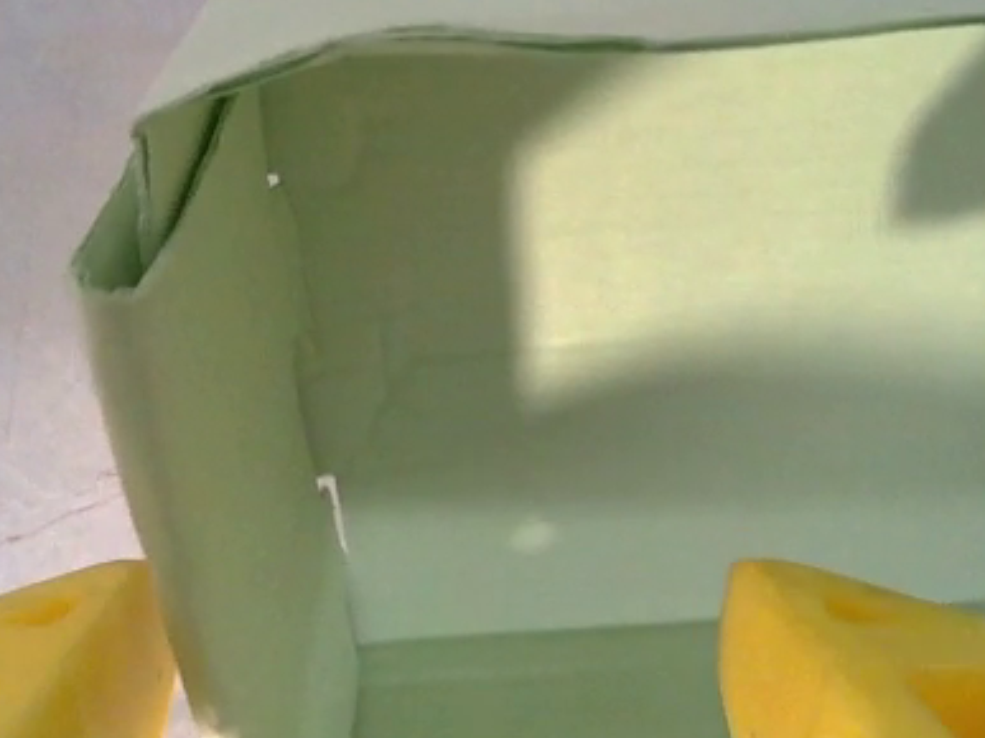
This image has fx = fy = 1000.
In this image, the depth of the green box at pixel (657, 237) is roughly 13cm.
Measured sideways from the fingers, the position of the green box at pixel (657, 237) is 3cm to the right.
